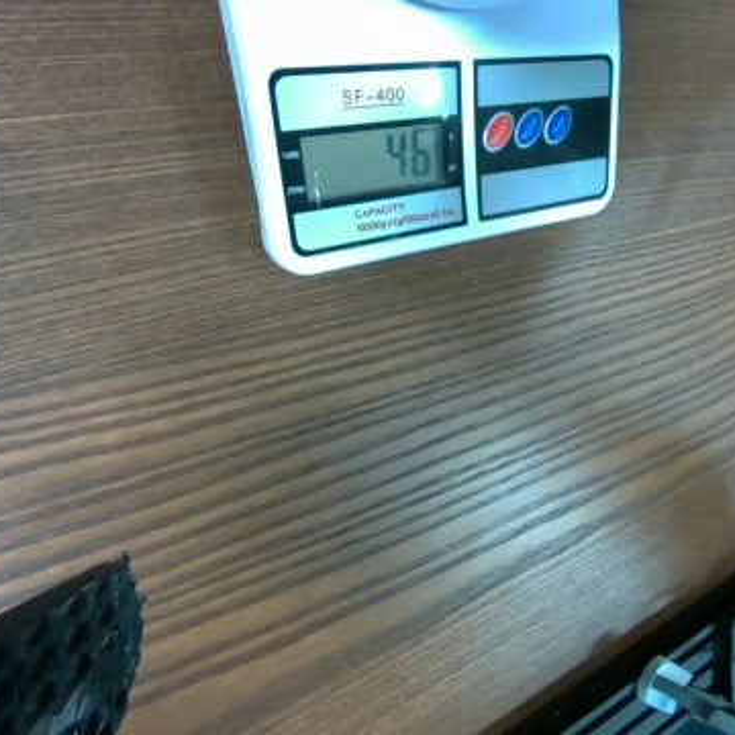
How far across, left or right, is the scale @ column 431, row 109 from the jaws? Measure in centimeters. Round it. 1 cm left.
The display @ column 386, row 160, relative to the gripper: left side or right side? Left.
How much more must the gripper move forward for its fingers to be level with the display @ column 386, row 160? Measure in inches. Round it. 6 in.
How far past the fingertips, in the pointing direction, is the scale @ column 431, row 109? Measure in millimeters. 165 mm.
